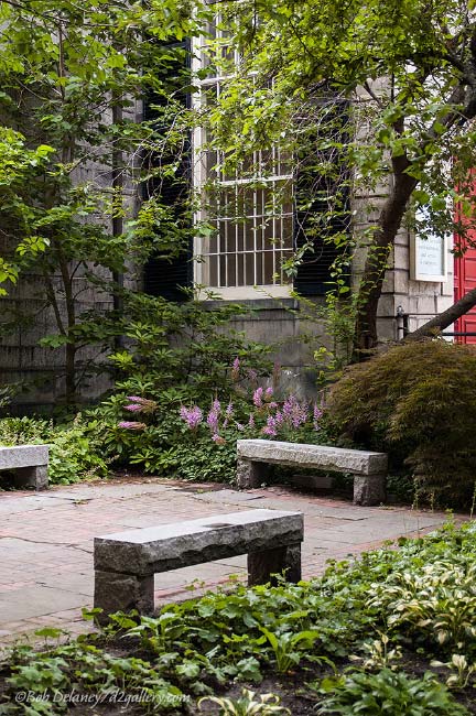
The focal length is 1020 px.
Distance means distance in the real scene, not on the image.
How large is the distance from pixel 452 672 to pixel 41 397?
10.6 meters

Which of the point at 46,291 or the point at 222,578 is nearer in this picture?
the point at 222,578

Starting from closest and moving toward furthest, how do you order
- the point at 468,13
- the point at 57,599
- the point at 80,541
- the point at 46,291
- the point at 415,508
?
the point at 57,599 < the point at 80,541 < the point at 415,508 < the point at 468,13 < the point at 46,291

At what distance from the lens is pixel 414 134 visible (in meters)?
9.91

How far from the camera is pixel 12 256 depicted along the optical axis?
44.5 feet

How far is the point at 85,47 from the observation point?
7559 mm

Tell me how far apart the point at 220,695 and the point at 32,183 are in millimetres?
9719

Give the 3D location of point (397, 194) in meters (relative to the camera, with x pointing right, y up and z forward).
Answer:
(1.68, 1.72, 10.73)

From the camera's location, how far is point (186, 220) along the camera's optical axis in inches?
530

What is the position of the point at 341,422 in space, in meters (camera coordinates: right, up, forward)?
(1.06, -0.66, 10.43)

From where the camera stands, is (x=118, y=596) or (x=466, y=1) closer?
(x=118, y=596)

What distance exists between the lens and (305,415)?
38.3 feet

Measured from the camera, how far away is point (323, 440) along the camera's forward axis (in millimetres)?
11109

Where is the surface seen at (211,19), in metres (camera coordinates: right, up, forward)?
(-0.26, 3.25, 9.77)

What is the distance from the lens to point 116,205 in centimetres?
1227

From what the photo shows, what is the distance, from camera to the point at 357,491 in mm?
10023

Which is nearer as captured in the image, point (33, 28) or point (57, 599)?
point (57, 599)

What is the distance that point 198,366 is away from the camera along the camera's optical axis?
13.4 metres

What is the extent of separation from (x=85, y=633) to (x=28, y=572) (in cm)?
181

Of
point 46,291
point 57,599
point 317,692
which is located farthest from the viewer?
point 46,291

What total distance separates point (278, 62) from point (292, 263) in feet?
7.43

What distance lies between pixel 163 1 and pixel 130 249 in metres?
5.34

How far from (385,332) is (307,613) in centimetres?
844
